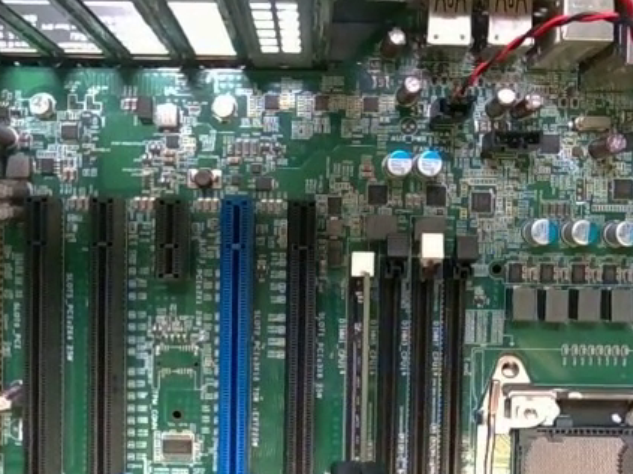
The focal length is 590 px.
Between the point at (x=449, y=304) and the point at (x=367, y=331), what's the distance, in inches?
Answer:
1.1
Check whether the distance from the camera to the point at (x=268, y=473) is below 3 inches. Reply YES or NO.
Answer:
NO.
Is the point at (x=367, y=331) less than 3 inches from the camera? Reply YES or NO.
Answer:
NO.
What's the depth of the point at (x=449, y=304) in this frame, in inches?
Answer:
7.3
